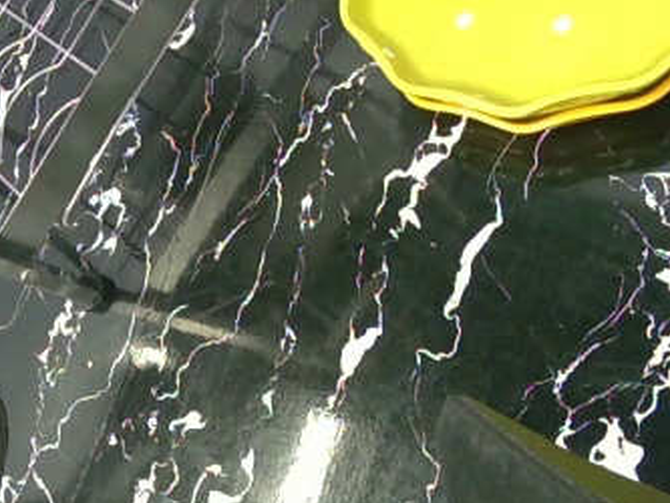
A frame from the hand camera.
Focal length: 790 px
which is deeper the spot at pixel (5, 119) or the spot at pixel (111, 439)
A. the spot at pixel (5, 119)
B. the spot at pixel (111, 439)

A

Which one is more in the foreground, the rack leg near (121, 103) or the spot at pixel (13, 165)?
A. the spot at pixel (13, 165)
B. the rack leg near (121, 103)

B

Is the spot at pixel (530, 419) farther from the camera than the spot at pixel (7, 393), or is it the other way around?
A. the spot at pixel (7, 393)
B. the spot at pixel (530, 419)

A

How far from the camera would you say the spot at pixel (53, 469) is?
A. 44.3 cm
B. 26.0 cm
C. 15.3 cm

A

